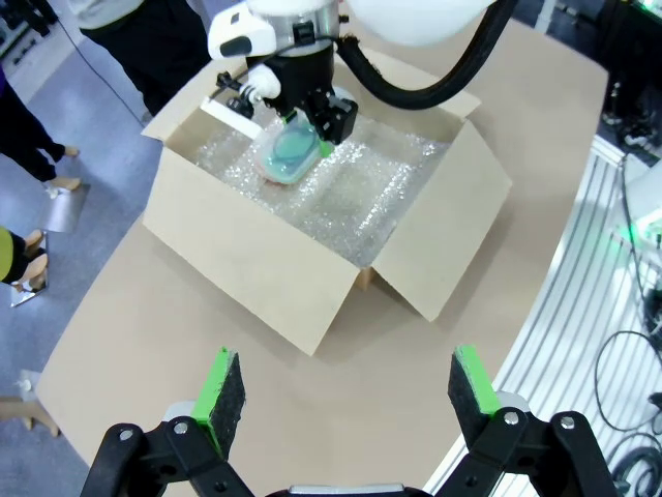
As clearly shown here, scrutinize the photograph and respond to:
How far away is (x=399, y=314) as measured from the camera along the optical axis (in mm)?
490

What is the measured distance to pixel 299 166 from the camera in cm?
47.4

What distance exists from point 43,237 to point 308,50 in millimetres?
2091

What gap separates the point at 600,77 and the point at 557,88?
0.504ft

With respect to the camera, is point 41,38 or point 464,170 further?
point 41,38

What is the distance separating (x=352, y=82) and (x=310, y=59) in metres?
0.23

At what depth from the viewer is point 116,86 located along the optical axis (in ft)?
6.64

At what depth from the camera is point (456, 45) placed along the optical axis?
0.65 m

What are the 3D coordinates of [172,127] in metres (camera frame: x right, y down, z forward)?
(-0.242, -0.193, 0.516)

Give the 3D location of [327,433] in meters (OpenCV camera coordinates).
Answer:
(-0.005, 0.231, 0.448)

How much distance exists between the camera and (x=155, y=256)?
0.55 m

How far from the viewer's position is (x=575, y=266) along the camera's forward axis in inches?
24.91

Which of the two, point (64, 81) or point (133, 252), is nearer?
point (133, 252)

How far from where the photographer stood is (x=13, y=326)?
1.52 metres

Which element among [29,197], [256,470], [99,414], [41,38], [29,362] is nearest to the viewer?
[256,470]

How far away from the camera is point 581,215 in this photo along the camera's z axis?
66.4cm

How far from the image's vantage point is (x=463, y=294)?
1.609 feet

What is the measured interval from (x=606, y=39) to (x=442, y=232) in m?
1.81

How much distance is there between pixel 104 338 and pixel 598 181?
102.5 cm

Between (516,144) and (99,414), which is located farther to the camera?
(516,144)

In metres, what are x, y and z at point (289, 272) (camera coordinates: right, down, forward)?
(-0.049, 0.022, 0.441)

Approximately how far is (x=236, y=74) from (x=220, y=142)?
11.7 cm

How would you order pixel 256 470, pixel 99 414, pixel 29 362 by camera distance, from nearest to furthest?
pixel 256 470, pixel 99 414, pixel 29 362
